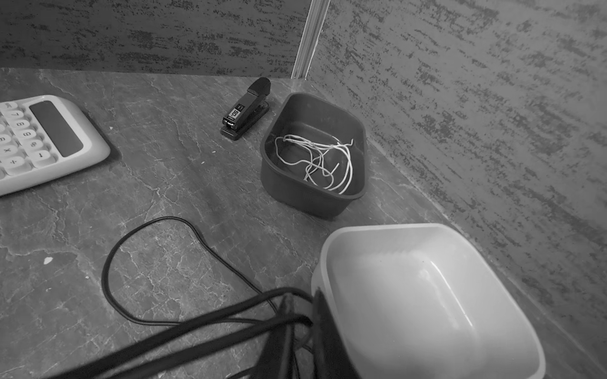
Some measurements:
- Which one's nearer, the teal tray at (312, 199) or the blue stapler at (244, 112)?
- The teal tray.
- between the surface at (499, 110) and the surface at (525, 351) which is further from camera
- The surface at (499, 110).
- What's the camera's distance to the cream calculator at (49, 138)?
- Approximately 9.8 in.
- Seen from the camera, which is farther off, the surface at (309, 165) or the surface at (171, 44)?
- The surface at (171, 44).
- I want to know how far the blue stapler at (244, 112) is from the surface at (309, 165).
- Approximately 5.6 in.
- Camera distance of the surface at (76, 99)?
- Approximately 12.8 in.
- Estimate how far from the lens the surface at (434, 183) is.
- Approximately 18.4 in.
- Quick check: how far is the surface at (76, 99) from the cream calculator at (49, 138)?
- Approximately 4.6 in.
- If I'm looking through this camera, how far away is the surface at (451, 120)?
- Approximately 16.3 in.
